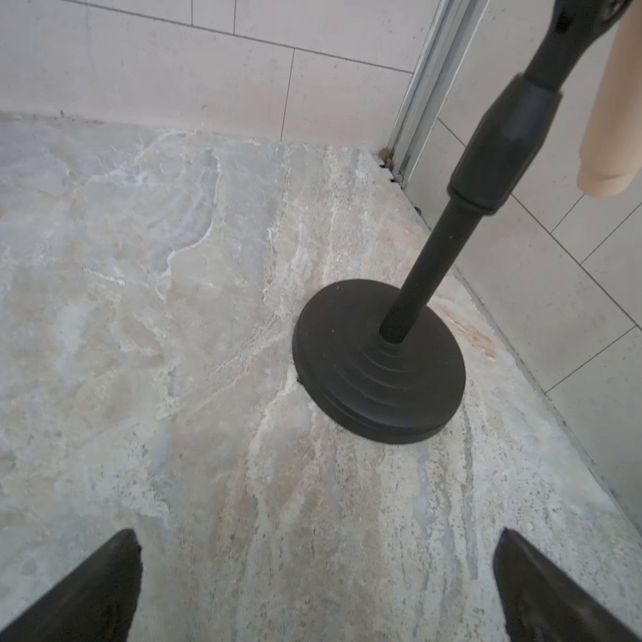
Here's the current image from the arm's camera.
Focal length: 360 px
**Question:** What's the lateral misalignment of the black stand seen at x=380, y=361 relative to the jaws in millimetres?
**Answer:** 42 millimeters to the right.

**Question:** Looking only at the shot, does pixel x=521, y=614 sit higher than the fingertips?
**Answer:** Nope.

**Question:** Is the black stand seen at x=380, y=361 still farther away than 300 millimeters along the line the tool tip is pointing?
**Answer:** nope

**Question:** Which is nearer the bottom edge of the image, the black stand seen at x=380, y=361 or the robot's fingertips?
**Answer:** The robot's fingertips.

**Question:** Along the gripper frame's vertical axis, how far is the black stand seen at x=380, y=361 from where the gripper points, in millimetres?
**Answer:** 25 millimeters down.

